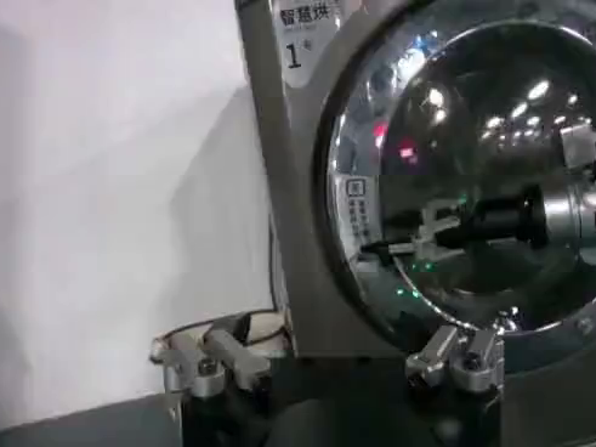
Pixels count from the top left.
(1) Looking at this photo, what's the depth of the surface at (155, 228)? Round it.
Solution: Roughly 120 cm from the viewpoint.
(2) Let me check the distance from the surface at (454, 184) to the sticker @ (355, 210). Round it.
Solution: My estimate is 15 cm.
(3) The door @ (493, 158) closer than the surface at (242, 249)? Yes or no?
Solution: Yes.
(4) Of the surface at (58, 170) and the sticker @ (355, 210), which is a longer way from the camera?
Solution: The more distant is the surface at (58, 170).
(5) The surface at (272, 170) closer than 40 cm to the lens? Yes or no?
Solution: No.
